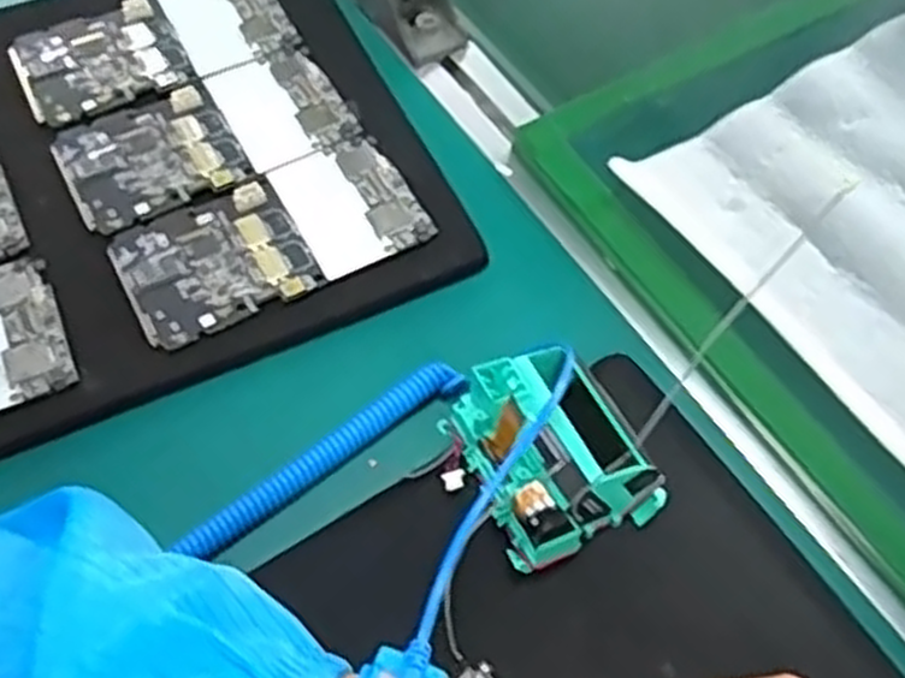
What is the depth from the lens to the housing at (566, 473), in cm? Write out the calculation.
Edge pixels: (475, 365), (575, 553)
Physical span parallel to the image plane ≈ 8.0 cm
Span in pixels = √((575 − 475)² + (553 − 365)²) = 213 px
Focal length ≈ 950 px
Distance from the camera = focal length × physical span / span in pixels = 950 × 8.0 / 213 = 35.7 cm
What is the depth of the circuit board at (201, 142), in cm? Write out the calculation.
Edge pixels: (68, 189), (292, 103)
Physical span parallel to the image plane ≈ 11.4 cm
Span in pixels = √((292 − 68)² + (189 − 103)²) = 240 px
Distance from the camera = focal length × physical span / span in pixels = 950 × 11.4 / 240 = 45.1 cm
